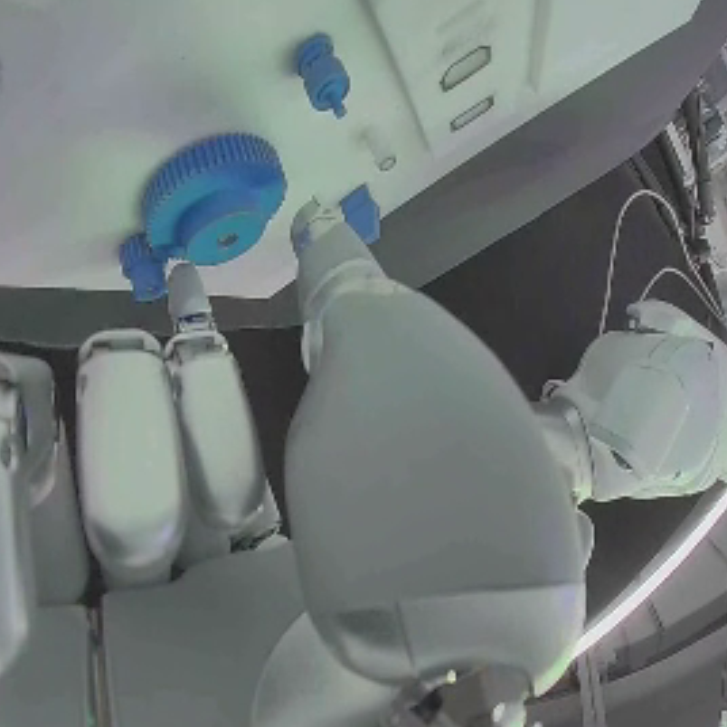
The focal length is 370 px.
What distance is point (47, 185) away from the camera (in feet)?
0.270

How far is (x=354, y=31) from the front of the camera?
0.323 ft

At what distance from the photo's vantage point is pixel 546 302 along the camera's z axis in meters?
0.672

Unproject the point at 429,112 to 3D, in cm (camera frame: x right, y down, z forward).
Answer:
(3.3, -8.9, 15.0)

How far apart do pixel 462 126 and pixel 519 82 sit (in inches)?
1.46

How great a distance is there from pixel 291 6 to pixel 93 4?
53mm

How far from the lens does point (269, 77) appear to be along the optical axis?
100 millimetres

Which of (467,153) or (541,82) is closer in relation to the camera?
(541,82)

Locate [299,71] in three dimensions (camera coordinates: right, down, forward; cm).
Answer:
(-1.8, -7.4, 10.0)

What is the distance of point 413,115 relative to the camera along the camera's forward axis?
0.157 meters

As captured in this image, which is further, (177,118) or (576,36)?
(576,36)

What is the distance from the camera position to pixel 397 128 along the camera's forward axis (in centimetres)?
16.5

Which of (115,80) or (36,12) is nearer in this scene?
(36,12)

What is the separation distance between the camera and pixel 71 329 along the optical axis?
17.6 centimetres

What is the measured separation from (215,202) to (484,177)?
0.245 meters

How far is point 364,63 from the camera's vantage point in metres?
0.115

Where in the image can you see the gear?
[215,193]

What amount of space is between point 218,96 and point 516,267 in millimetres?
672
